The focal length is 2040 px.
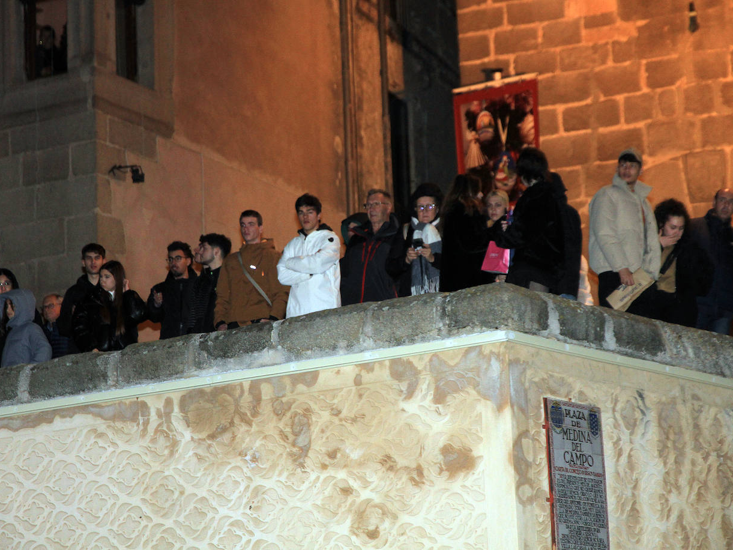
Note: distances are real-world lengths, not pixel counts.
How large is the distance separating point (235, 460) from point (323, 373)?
0.57 m

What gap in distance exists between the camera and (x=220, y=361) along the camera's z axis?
9.00 m

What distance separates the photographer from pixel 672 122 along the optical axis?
726 inches

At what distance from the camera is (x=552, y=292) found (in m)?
10.0

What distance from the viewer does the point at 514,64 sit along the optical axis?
19.3 metres

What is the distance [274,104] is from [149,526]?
12068 mm

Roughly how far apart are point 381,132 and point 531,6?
19.6 ft

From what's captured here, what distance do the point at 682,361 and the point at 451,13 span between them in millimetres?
20518

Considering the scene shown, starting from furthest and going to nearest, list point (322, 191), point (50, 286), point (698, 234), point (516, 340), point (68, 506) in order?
point (322, 191)
point (50, 286)
point (698, 234)
point (68, 506)
point (516, 340)

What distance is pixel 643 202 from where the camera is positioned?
11.4 metres

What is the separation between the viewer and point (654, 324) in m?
8.85

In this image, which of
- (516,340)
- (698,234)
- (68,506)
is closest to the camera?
(516,340)

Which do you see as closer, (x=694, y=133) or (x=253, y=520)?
(x=253, y=520)

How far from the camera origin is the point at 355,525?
26.7ft

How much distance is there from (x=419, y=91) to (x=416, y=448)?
772 inches

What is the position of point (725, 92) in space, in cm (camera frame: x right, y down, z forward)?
(320, -163, 1817)

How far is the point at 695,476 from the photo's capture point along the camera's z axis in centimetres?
890

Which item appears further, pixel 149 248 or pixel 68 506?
pixel 149 248

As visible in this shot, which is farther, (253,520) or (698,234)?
(698,234)

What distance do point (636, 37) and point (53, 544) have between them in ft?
35.2

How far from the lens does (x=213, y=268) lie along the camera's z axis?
12634 millimetres

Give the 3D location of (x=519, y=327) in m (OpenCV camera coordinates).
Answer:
(0.59, 0.20, 7.86)

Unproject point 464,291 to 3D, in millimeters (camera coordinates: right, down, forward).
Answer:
(389, 65, 8052)
